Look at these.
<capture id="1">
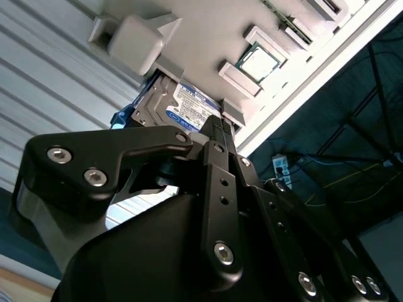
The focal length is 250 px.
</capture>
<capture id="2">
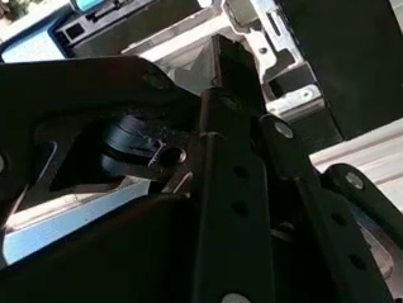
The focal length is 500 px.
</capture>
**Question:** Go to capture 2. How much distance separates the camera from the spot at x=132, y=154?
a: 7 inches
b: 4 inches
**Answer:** b

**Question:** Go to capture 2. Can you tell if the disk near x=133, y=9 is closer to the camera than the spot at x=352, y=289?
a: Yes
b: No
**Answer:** b

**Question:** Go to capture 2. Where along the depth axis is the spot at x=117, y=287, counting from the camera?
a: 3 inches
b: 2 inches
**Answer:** a

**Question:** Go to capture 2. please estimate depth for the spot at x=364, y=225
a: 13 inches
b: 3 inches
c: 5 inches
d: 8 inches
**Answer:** c

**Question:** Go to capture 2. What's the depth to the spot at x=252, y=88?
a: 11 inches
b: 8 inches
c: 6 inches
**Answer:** c

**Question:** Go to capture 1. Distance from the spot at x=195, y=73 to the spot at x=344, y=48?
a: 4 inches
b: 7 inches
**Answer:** b

